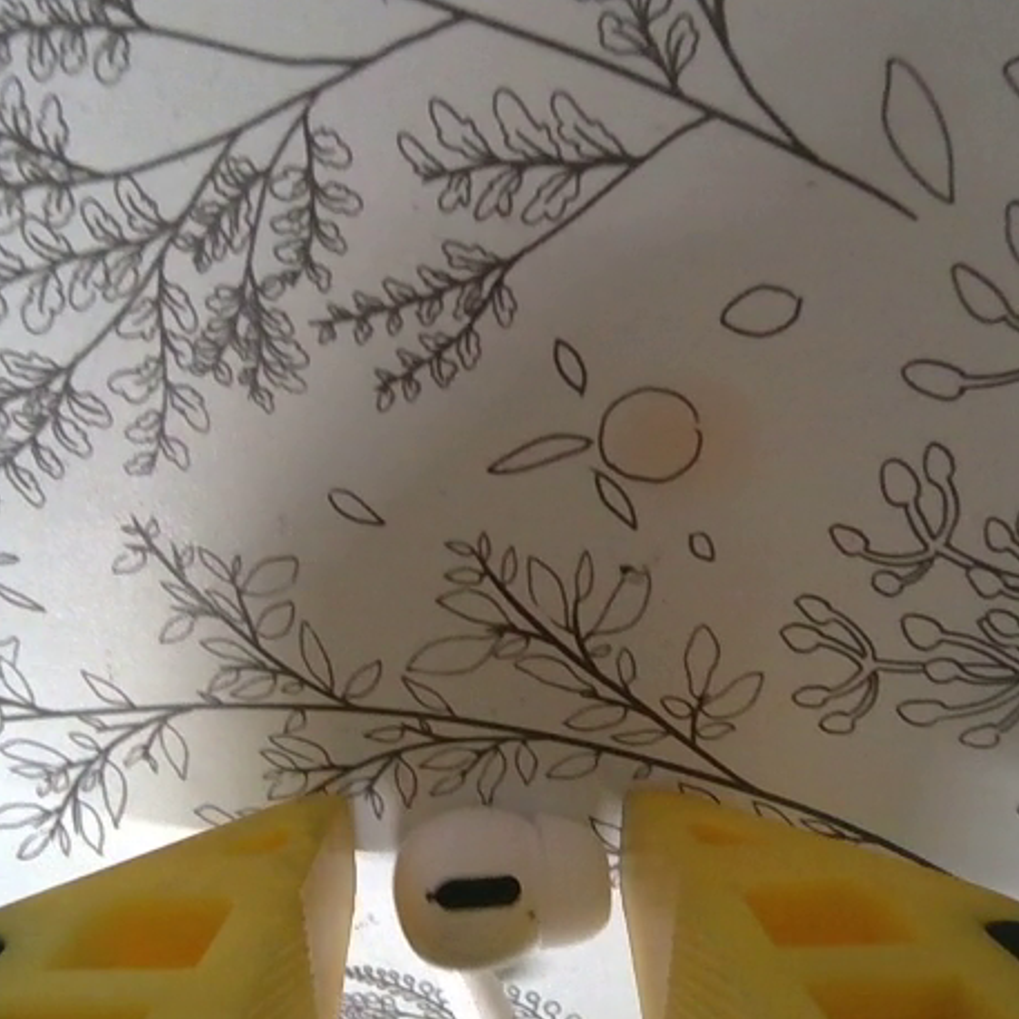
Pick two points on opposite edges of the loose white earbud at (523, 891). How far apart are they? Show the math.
True span ≈ 2.1 cm
Opposite edges: (422, 956), (598, 843)
Apparent span = √((598 - 422)² + (956 - 843)²) = 209 px
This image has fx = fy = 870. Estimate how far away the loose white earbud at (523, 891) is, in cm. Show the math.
Depth = focal length × true span / apparent span = 870 × 2.1 / 209 = 8.7 cm
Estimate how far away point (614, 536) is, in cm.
8.1
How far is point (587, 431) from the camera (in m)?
0.077
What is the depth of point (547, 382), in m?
0.076
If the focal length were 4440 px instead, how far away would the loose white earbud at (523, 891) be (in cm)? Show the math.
Depth = focal length × true span / apparent span = 4440 × 2.1 / 209 = 44.6 cm
